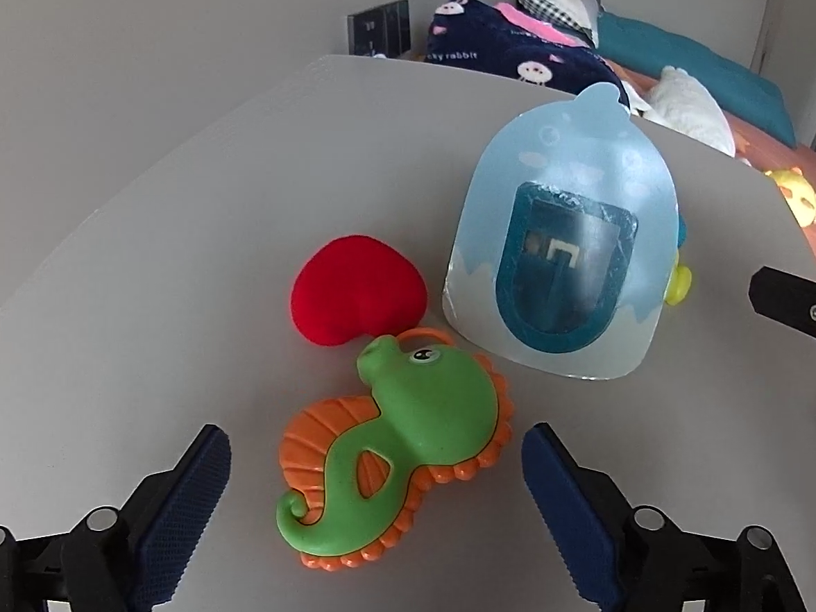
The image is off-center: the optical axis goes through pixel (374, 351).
> Where would the light blue bottle-shaped package be in the camera's coordinate system (x right, y down, z forward)? Give x, y, z in inches.
2.5, -1.0, 5.4
> Hey, could you tell me where the red soft ball sits relative to the gripper camera? Give me x, y, z in inches, with the axes defined as x right, y down, z forward.
-0.3, -0.5, 5.7
